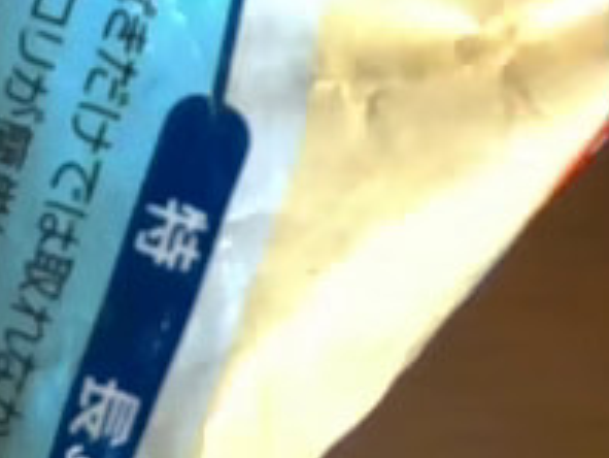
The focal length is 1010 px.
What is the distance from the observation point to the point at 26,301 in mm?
75

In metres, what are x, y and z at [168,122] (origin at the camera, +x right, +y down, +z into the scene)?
(-0.010, -0.008, 0.077)

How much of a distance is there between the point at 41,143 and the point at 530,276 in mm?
377

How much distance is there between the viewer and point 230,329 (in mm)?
81

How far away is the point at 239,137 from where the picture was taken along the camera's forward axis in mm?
79

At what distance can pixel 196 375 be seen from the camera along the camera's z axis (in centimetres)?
7.9

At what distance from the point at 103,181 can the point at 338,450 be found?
306 millimetres

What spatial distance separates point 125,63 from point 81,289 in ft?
0.057

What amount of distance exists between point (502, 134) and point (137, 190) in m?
0.043

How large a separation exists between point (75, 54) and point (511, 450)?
14.29 inches

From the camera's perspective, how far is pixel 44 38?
2.94 inches

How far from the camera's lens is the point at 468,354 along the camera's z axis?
16.13 inches

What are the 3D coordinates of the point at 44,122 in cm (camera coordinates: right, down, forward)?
(-2.0, -0.8, 7.5)

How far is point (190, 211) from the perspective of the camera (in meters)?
0.077

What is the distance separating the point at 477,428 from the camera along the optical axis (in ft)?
1.327

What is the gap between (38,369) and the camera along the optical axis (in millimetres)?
75

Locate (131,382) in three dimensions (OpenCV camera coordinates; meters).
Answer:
(-0.013, 0.012, 0.077)
